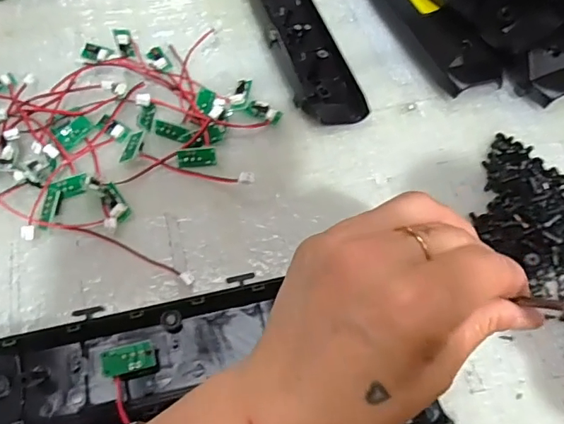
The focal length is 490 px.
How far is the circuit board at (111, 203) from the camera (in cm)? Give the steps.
Edges: (102, 186), (126, 220)
Physical size ≈ 2.9 cm
Size in pixels = √((126 − 102)² + (220 − 186)²) = 42 px
Depth = focal length × physical size ÷ size in pixels = 490 × 2.9 ÷ 42 = 33.8 cm
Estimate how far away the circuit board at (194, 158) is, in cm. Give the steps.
Edges: (176, 159), (216, 155)
Physical size ≈ 3.0 cm
Size in pixels = √((216 − 176)² + (159 − 155)²) = 40 px
Depth = focal length × physical size ÷ size in pixels = 490 × 3.0 ÷ 40 = 36.8 cm
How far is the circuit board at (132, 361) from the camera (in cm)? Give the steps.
Edges: (101, 365), (156, 353)
Physical size ≈ 3.2 cm
Size in pixels = √((156 − 101)² + (365 − 353)²) = 56 px
Depth = focal length × physical size ÷ size in pixels = 490 × 3.2 ÷ 56 = 28.0 cm
